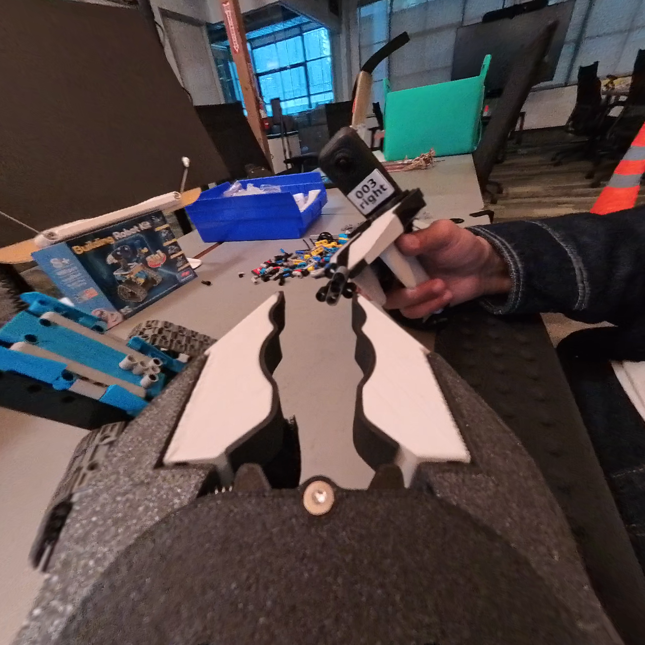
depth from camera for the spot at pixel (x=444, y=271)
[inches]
10 inches.
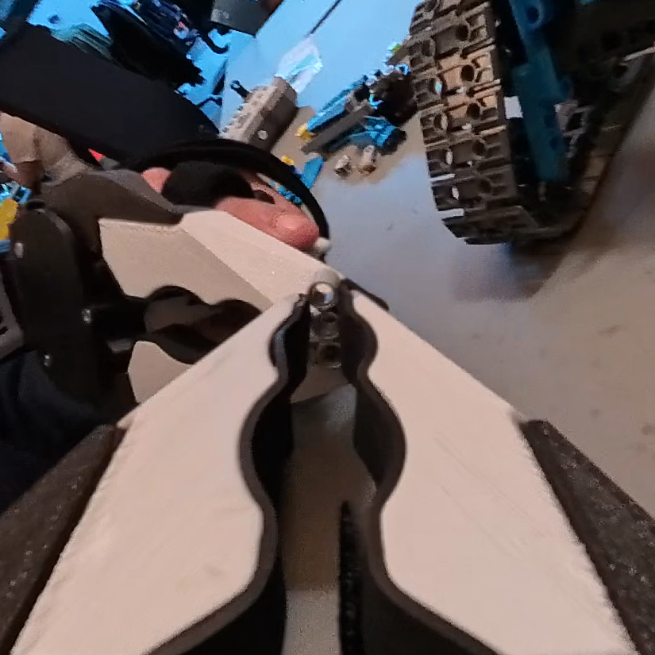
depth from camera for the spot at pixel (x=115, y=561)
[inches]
3 inches.
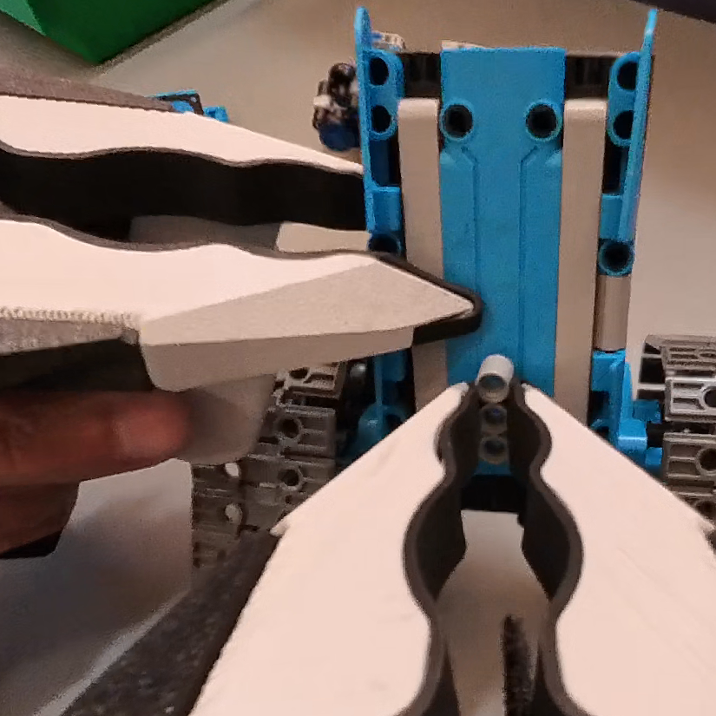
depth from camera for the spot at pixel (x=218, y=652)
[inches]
3 inches.
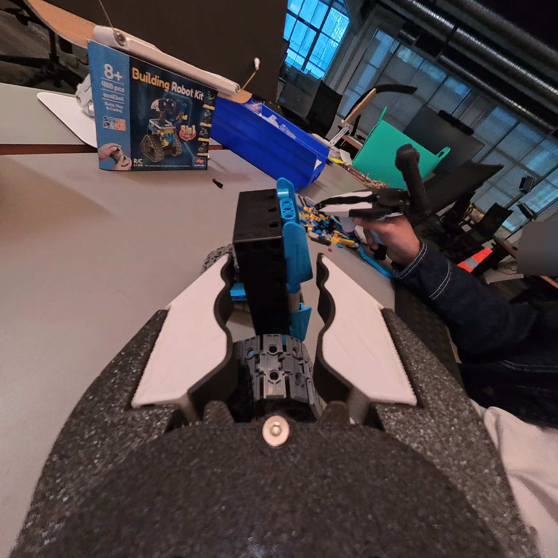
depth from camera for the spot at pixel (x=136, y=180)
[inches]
13 inches.
